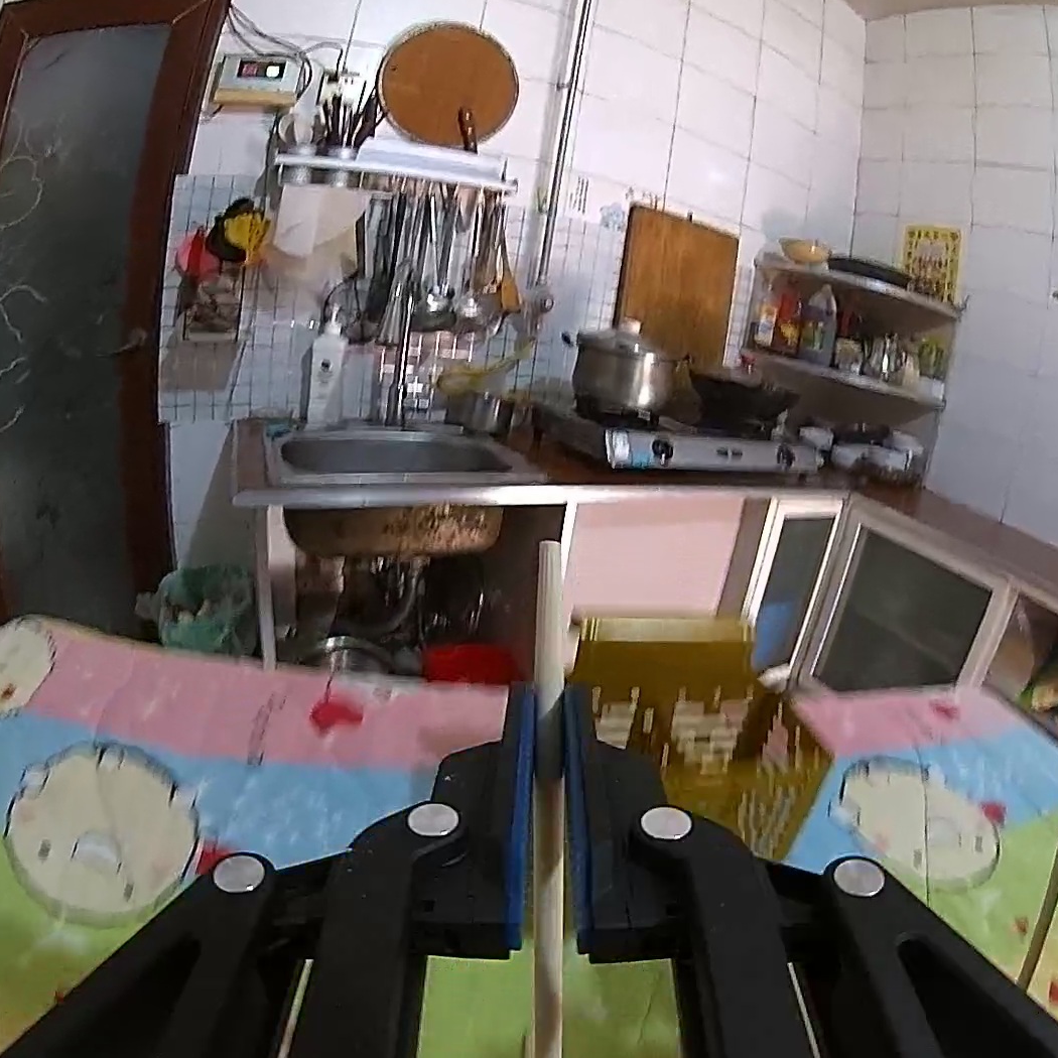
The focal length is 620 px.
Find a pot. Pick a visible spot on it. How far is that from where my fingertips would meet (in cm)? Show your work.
Where the fingertips would meet: at (546, 711), depth ≈ 13.1 cm
Pot: at (623, 373), depth ≈ 136.2 cm
Forward = object depth - fingertip depth = 136.2 - 13.1 = 123.1 cm
Right of the fingertips ≈ 17.1 cm
Down from the fingertips ≈ -43.1 cm
Distance = √(forward² + right² + down²) = √(123.1² + 17.1² + (-43.1)²) = 131.5 cm
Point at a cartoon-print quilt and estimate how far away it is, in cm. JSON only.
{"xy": [80, 773], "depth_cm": 31.4}
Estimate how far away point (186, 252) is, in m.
1.117
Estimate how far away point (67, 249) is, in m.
1.001
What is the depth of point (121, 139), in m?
0.950
